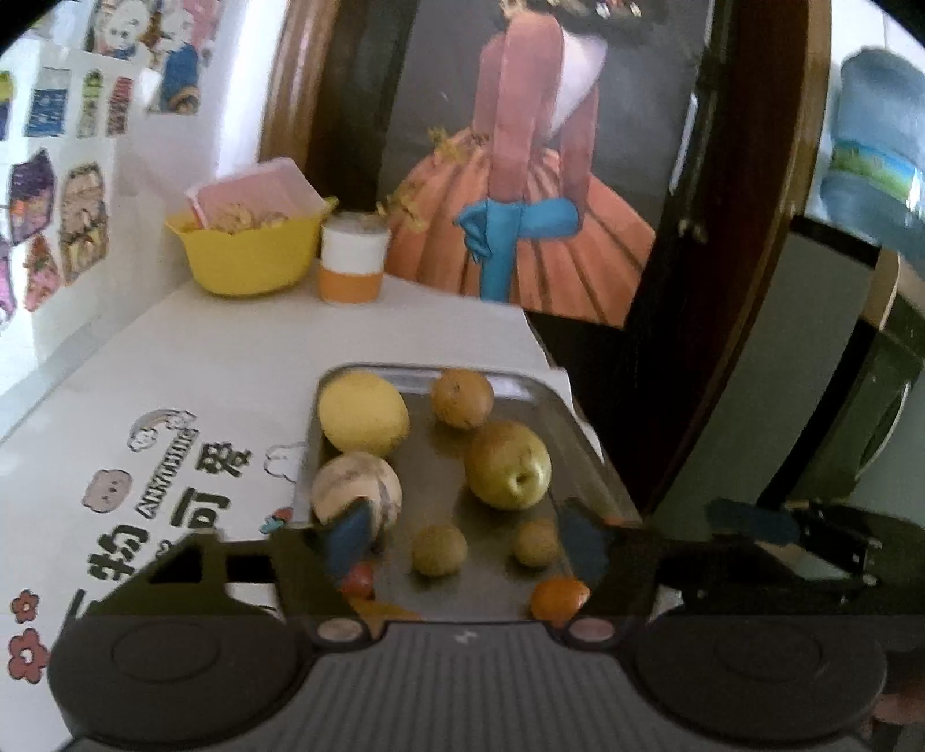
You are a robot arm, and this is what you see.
From the camera's view, does putting your hand on the right side of the green pear and pushing move the green pear toward the lemon?

Yes

Which side of the green pear, right or left from the camera's view, is farther from the orange-banded cup for a hand to reach in?

Right

To drag the yellow bowl at pixel <249, 260> toward the centre of the photo, which way should it be pulled, right or left?

Right

If the photo is cropped starting at the upper edge, would the green pear be removed before the orange-banded cup?

No

For the slowest grab of the yellow bowl at pixel <249, 260>, should the gripper parked at the left or right edge of the picture be used?

Right

